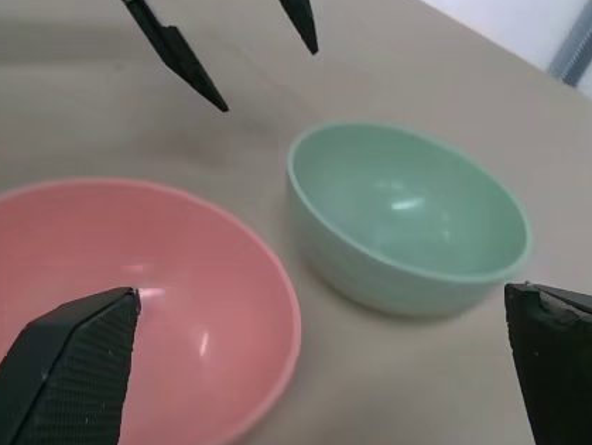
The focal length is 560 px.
**Question:** So how far away from us is the spot at pixel 348,341 in this picture? Answer in meters. Format: JSON
**Answer:** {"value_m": 0.278}

**Question:** Can you tell how far the spot at pixel 403,246 is from the camera? Answer in meters. Format: JSON
**Answer:** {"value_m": 0.350}

**Question:** Find the depth of the spot at pixel 69,416. Answer in meters. Format: JSON
**Answer:** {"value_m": 0.068}

**Question:** If I'm looking through this camera, how far away is the spot at pixel 256,403? Answer in meters. Format: JSON
**Answer:** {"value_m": 0.199}

**Question:** Which is nearer in depth, the spot at pixel 387,295 or the spot at pixel 471,239? Format: JSON
**Answer:** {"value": "spot at pixel 387,295"}

**Question:** Where along the depth axis is the spot at pixel 564,37, counting from the camera? Answer in meters. Format: JSON
**Answer:** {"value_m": 0.842}

